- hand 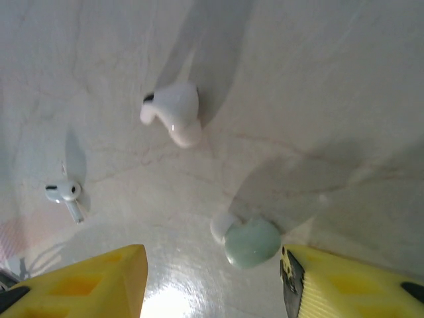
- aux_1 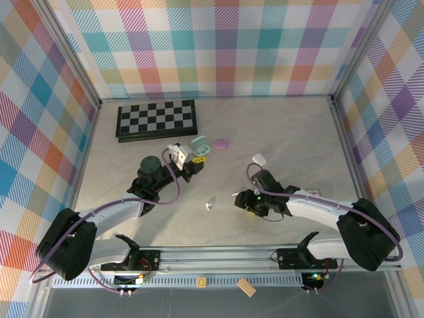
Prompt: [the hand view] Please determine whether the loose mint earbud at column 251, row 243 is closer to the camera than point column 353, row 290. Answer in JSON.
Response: {"answer": false}

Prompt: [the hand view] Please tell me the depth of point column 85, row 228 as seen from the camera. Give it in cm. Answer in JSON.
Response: {"answer_cm": 18.7}

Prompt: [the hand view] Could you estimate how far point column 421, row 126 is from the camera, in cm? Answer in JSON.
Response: {"answer_cm": 6.2}

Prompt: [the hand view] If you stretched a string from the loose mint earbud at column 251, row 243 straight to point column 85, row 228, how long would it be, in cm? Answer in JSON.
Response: {"answer_cm": 14.1}

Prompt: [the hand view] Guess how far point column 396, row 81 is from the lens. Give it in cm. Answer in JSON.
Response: {"answer_cm": 6.2}

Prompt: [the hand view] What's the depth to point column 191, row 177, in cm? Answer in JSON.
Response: {"answer_cm": 11.1}

